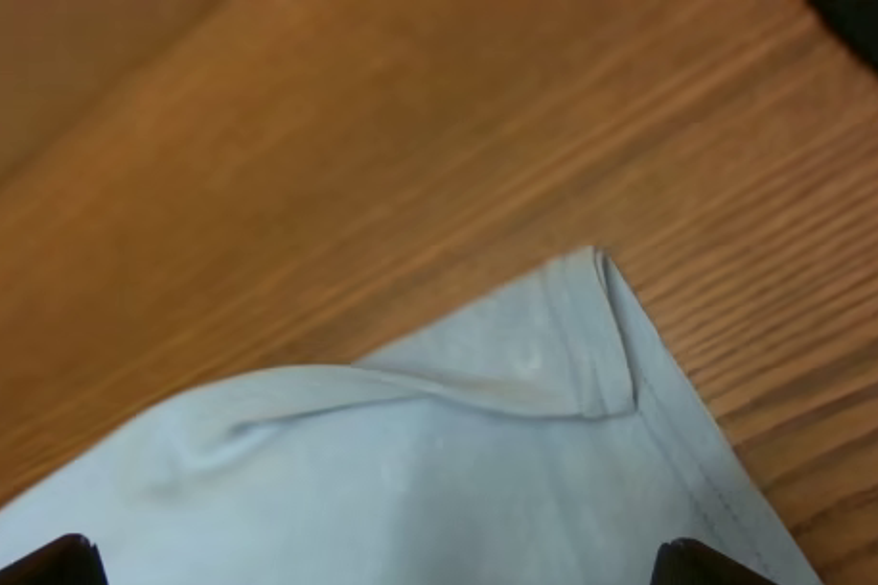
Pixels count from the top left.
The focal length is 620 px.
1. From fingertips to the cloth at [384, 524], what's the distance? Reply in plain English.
Distance from the fingertips to the cloth at [384, 524]: 106mm.
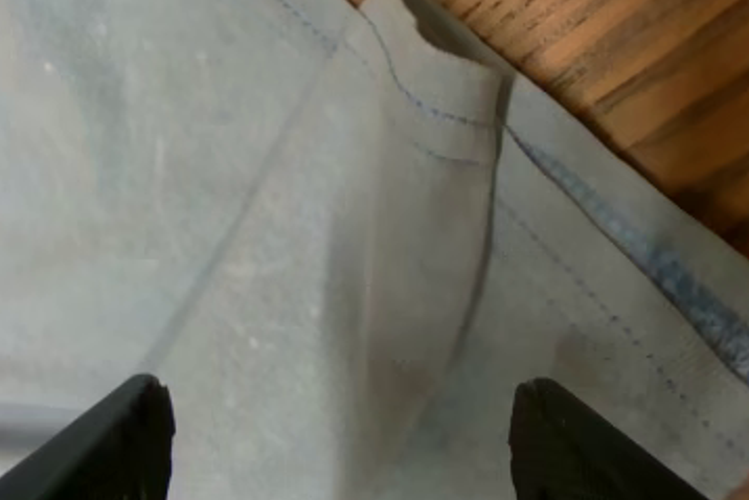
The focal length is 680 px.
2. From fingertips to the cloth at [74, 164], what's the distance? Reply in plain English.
Distance from the fingertips to the cloth: 113mm.
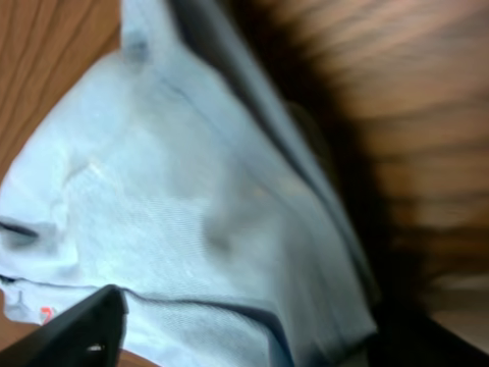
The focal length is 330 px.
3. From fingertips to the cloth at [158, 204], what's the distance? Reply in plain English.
Distance from the fingertips to the cloth at [158, 204]: 49mm.
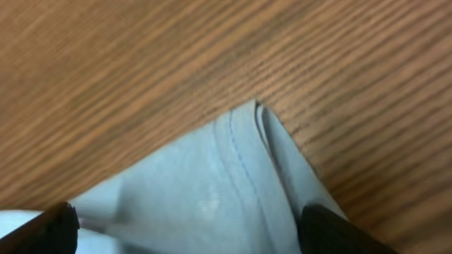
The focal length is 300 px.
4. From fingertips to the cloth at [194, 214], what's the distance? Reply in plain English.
Distance from the fingertips to the cloth: 17mm.
